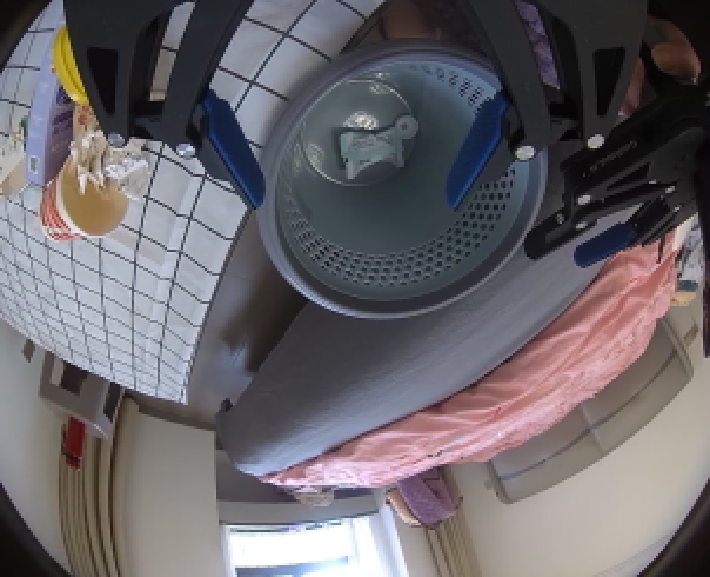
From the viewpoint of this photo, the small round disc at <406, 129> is 39.3 cm away.
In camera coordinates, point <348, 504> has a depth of 177.8 cm.
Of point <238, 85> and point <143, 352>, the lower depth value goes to point <238, 85>.
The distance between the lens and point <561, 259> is 27.4 cm.
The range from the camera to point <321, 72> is 13.0 cm.
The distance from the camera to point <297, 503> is 158.4 cm.
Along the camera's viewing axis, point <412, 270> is 32.8 cm out.
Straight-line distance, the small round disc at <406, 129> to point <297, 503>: 241.2 cm.
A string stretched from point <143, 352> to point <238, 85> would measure 35.5 cm.
